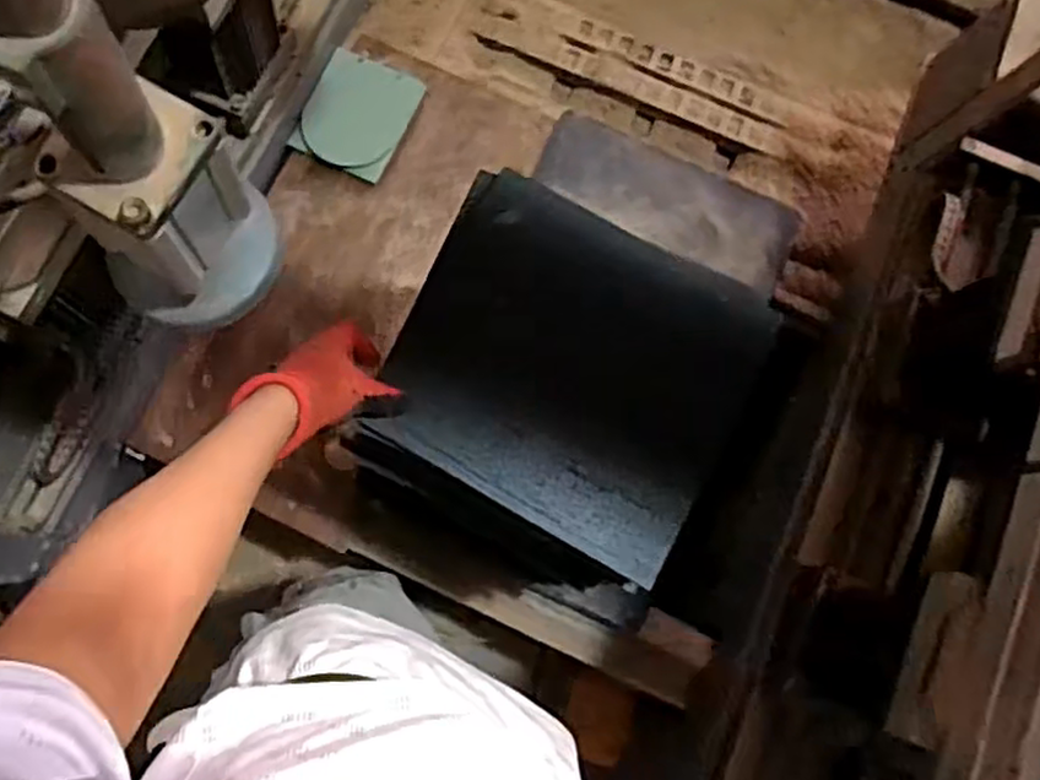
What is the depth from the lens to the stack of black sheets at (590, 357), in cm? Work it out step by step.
Opposite edges: (648, 242), (493, 553)
True size across the view ~ 29.3 cm
Size in pixels = sqrt((648 - 493)**2 + (553 - 242)**2) = 347 px
Focal length ~ 830 px
Depth = focal length * true size / size in pixels = 830 * 29.3 / 347 = 70.1 cm
